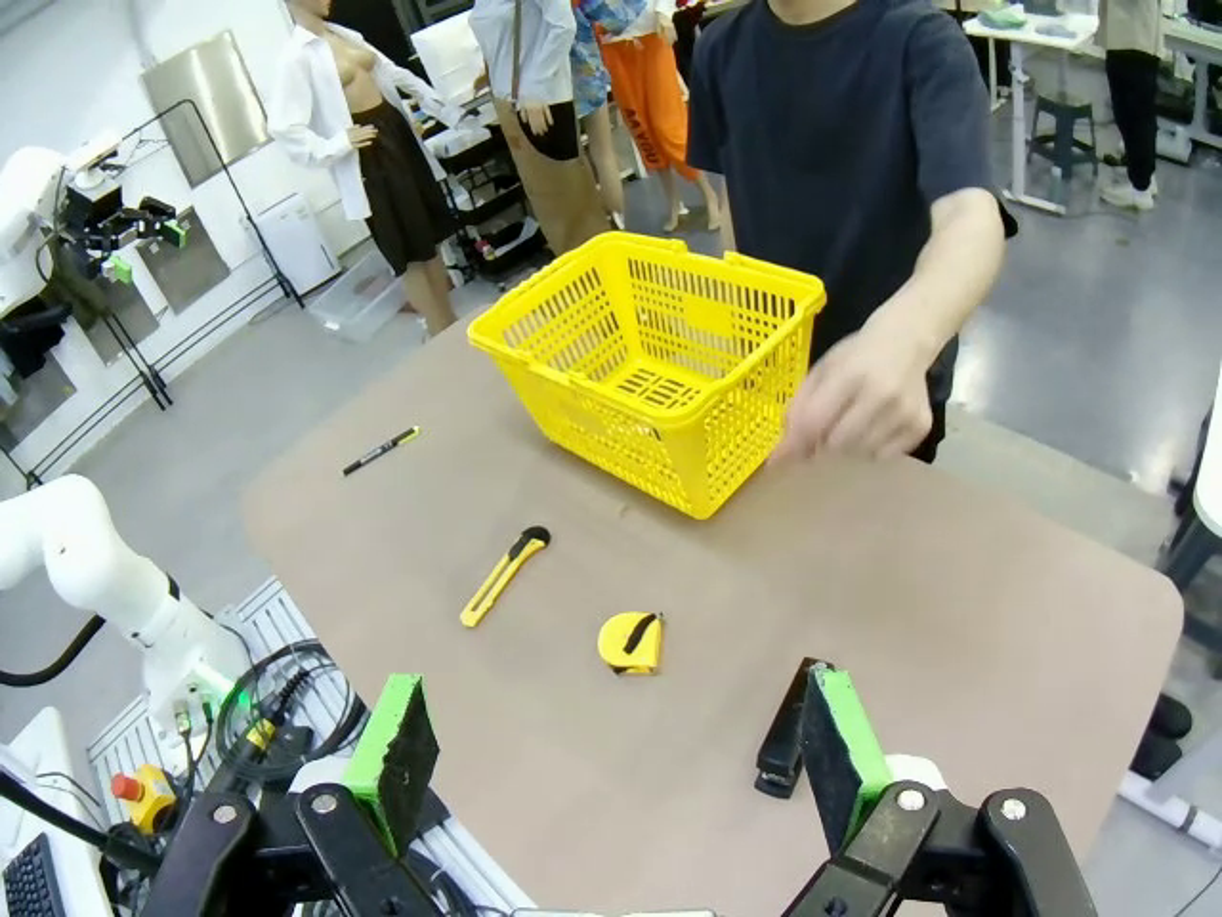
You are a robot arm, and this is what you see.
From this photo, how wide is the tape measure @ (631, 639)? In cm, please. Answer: around 6.1 centimetres
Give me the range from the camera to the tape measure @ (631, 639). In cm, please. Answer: around 64.2 centimetres
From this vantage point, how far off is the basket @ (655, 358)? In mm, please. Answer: around 955 millimetres
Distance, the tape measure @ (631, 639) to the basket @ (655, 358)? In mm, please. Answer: around 448 millimetres
